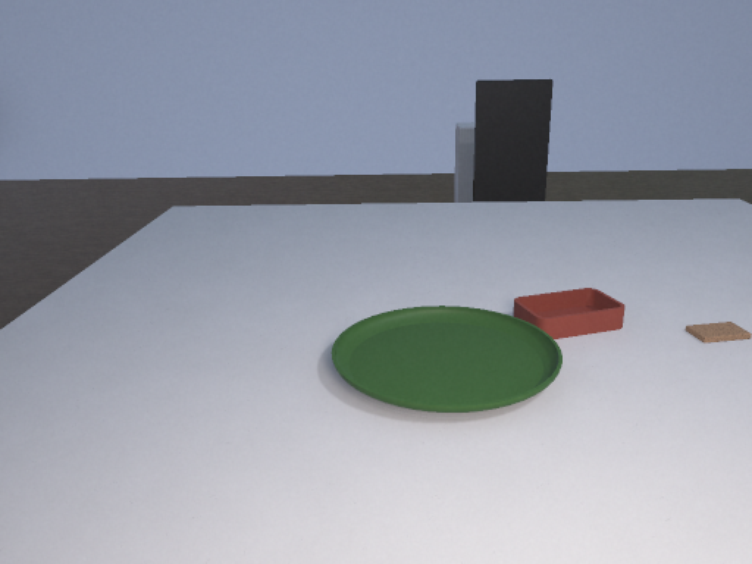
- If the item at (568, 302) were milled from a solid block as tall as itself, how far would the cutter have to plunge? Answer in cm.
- 2.2 cm
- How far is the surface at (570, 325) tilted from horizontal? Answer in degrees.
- 90°
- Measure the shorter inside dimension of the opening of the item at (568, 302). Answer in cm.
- 6.3 cm
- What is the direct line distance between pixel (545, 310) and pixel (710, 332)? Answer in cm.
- 18.2 cm
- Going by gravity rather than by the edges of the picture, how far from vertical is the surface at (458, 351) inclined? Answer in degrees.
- 90°
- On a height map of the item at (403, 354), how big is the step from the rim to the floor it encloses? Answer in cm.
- 1.4 cm
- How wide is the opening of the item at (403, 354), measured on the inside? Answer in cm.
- 22.9 cm
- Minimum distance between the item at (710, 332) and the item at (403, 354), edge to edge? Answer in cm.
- 17.4 cm
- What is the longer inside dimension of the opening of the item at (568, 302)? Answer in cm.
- 10.6 cm
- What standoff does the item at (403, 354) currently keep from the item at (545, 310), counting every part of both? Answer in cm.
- 0.6 cm
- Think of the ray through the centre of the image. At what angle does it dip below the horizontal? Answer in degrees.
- 20°
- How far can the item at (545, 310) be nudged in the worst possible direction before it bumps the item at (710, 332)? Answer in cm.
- 6.8 cm
